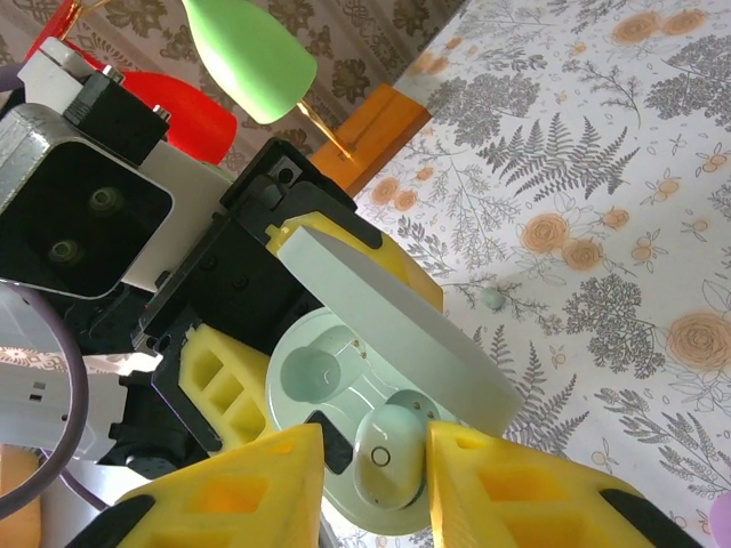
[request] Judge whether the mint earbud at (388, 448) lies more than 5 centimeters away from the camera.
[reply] yes
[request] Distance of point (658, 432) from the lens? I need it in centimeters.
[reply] 28.5 centimeters
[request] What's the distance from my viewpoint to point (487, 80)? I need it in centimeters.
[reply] 53.5 centimeters
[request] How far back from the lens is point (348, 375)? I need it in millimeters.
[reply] 114 millimeters
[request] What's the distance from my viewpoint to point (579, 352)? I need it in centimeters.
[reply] 33.6 centimeters
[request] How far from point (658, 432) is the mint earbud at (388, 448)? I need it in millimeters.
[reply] 273 millimeters
